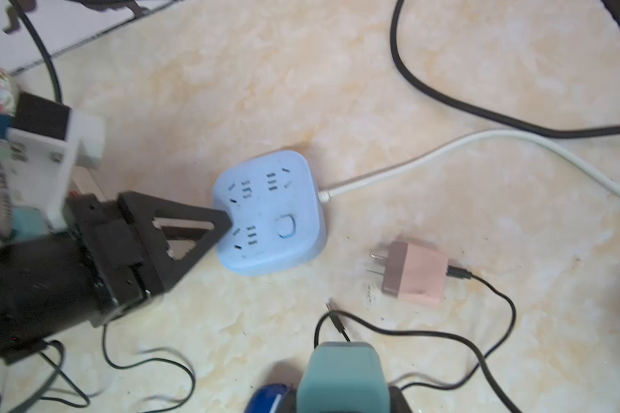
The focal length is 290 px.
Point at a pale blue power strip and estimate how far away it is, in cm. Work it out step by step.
Location: (272, 220)
Edge pixels: (251, 159), (281, 270)
Span in pixels = √((281 − 251)² + (270 − 159)²) = 115 px
Physical span ≈ 10.4 cm
Depth = focal length × physical span ÷ span in pixels = 290 × 10.4 ÷ 115 = 26.2 cm
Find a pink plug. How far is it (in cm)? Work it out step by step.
Location: (416, 274)
Edge pixels: (384, 266), (445, 277)
Span in pixels = √((445 − 384)² + (277 − 266)²) = 62 px
Physical span ≈ 4.7 cm
Depth = focal length × physical span ÷ span in pixels = 290 × 4.7 ÷ 62 = 22.0 cm
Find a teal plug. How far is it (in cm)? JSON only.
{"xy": [339, 369], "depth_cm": 8.4}
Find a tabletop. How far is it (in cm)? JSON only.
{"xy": [299, 66], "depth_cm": 33.0}
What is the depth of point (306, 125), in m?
0.31
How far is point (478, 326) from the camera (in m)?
0.23
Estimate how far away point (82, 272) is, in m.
0.17
